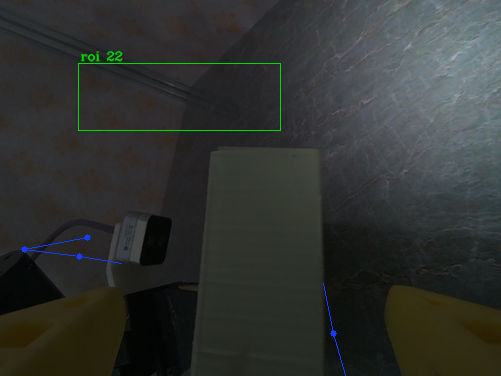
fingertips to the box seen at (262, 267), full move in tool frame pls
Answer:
Right 0.3 cm, up 0.4 cm and forward 1.0 cm.
